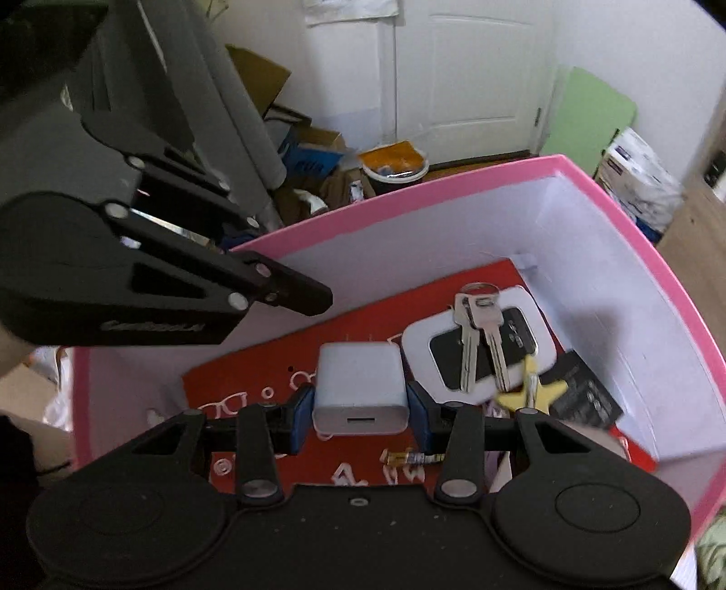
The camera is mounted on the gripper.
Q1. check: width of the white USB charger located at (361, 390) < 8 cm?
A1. Yes.

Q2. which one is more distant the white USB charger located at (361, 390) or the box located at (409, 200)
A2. The box.

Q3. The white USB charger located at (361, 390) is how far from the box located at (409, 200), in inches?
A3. 3.6 in.

